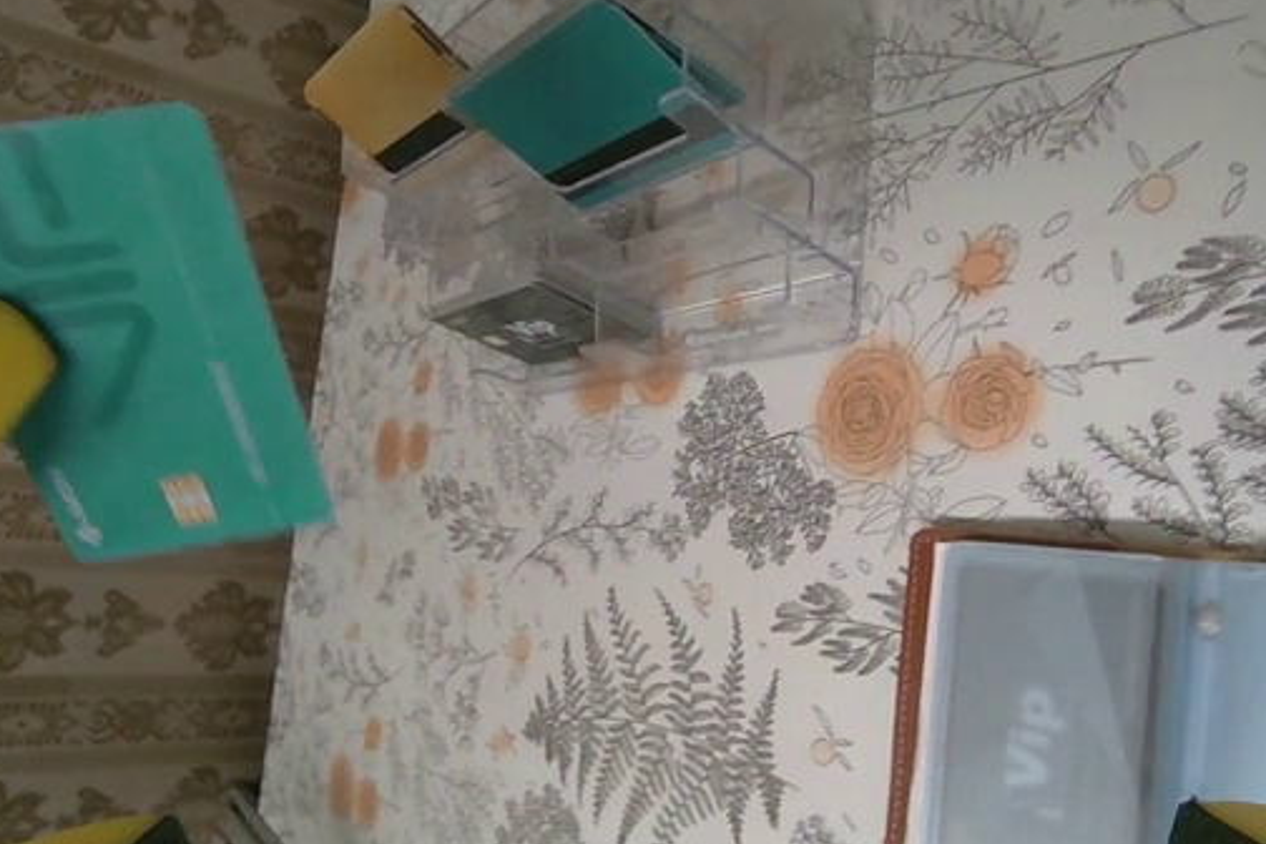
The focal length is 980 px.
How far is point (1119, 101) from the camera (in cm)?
24.4
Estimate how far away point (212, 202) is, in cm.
17.0
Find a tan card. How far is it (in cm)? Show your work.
Location: (385, 81)
Endpoints: (345, 43), (443, 141)
Size in pixels = sqrt((443 - 345)**2 + (141 - 43)**2) = 139 px
True size ~ 4.7 cm
Depth = focal length * true size / size in pixels = 980 * 4.7 / 139 = 33.1 cm
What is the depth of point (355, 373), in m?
0.631
